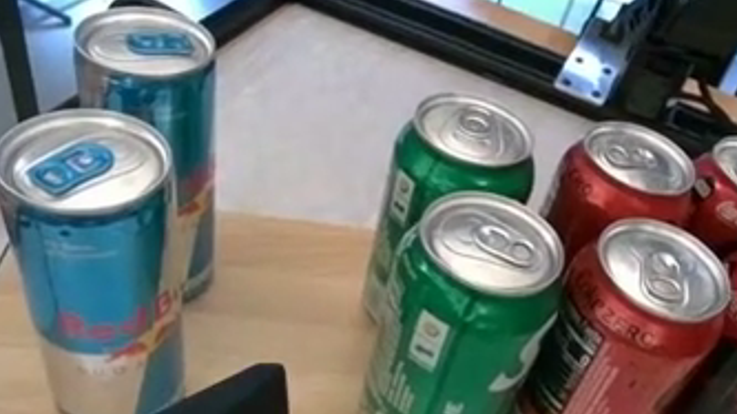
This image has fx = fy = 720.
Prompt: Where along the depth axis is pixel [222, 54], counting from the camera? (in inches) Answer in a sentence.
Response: The depth of pixel [222, 54] is 25.5 in.

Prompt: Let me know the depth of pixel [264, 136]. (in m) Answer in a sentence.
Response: From where the picture was taken, pixel [264, 136] is about 0.570 m away.

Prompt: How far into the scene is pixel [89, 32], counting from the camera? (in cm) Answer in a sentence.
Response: The range from the camera to pixel [89, 32] is 29.8 cm.

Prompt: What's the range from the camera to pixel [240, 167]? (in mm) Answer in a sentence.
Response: From where the picture was taken, pixel [240, 167] is about 537 mm away.

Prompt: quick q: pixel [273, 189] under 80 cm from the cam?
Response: Yes

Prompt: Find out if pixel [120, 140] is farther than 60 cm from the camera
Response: No

